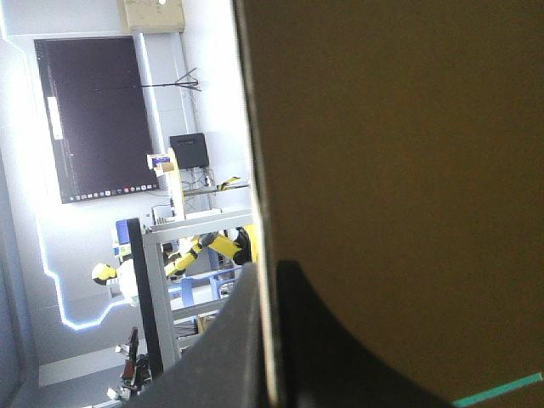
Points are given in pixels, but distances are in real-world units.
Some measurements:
| point <112, 173> distance from point <52, 201> | 2.3 feet |
| point <144, 177> distance from lens | 15.9 feet |
| measured depth of point <136, 126> | 15.8 feet |
| range point <114, 196> to point <77, 317> | 4.6 feet |
